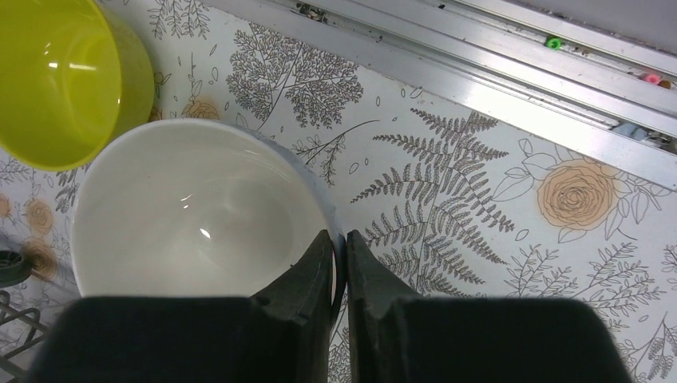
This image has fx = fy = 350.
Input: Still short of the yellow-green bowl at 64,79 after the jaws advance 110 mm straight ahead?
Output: yes
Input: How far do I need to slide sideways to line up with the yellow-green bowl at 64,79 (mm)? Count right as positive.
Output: -195
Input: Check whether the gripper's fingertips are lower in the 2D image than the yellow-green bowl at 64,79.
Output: yes
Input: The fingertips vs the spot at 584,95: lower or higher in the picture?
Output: lower
